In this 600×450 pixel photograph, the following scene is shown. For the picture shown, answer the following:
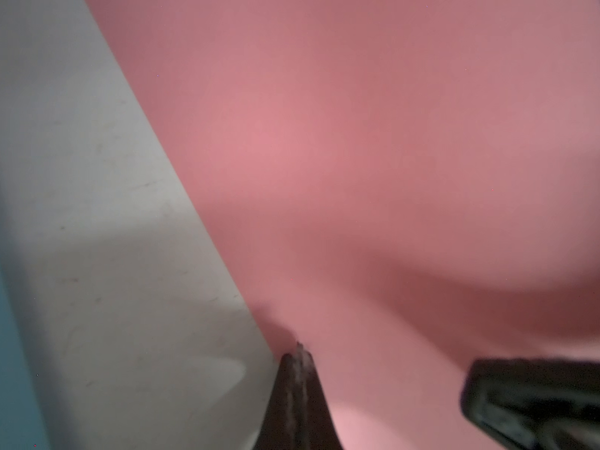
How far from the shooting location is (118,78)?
3.12 inches

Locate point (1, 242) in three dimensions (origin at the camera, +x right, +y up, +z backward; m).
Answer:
(-0.085, -0.005, -0.069)

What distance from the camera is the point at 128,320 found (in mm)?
81

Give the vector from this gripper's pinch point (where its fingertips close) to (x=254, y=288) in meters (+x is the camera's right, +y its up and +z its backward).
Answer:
(-0.015, 0.027, 0.002)

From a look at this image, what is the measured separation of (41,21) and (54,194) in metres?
0.049

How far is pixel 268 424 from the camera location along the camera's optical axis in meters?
0.064

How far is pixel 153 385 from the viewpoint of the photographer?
0.272 ft

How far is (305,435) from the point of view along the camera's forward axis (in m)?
0.063

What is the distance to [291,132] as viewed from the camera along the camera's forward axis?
92 millimetres

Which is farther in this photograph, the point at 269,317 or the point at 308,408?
the point at 269,317

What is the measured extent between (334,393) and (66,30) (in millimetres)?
149

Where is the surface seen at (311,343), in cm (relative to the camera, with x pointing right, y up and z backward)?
(0.4, -4.3, -10.0)

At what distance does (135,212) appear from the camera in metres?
0.081

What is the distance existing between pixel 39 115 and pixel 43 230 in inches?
1.27

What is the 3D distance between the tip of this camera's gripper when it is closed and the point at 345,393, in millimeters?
26

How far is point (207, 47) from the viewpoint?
8.5 centimetres

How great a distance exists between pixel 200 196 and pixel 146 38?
5.1cm

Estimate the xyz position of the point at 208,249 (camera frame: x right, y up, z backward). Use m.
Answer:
(-0.033, -0.008, -0.089)

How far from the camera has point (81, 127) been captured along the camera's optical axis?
7.6 centimetres

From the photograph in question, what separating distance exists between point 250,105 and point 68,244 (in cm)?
7.1

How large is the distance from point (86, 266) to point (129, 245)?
13 mm

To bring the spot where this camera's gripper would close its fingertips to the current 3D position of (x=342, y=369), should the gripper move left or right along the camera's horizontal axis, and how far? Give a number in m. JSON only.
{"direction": "right", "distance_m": 0.019}

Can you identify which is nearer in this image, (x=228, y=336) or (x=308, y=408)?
(x=308, y=408)
